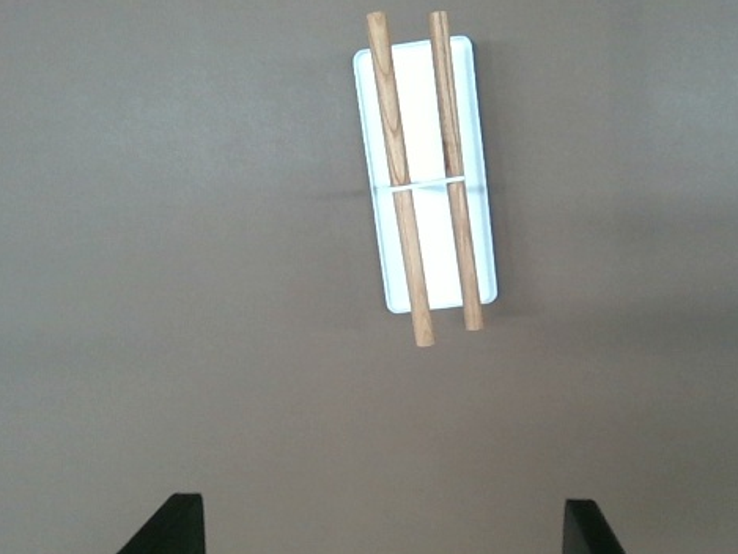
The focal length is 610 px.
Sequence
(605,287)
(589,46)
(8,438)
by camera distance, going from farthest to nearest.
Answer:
(8,438)
(605,287)
(589,46)

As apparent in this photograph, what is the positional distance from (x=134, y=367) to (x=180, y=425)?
76 mm

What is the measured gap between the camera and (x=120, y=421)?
654 mm

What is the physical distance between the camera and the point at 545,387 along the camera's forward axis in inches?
23.20

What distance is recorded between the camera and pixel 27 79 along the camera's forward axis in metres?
0.60

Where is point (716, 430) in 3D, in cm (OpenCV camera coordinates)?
(34.8, 15.3, 57.4)

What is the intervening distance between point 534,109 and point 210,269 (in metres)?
0.34

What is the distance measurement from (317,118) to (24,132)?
281 millimetres

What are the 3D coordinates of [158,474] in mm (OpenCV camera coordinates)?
(-223, 211, 660)

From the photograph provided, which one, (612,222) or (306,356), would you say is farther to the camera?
(306,356)

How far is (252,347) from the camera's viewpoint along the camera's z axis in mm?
621

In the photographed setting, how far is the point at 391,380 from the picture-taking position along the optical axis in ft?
2.00

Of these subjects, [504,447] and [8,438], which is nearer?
[504,447]

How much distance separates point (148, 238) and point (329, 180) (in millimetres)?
188

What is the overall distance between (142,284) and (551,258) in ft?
1.31

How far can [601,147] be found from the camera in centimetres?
54.3

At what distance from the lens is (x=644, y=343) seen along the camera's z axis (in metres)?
0.57

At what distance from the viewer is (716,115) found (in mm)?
525

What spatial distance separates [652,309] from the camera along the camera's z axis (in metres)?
0.56

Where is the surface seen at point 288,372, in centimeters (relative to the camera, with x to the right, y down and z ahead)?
(-8.0, 9.6, 62.1)

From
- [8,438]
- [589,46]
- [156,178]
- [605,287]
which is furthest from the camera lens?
[8,438]

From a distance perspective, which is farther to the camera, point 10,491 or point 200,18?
point 10,491

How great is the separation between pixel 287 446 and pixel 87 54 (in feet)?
1.38
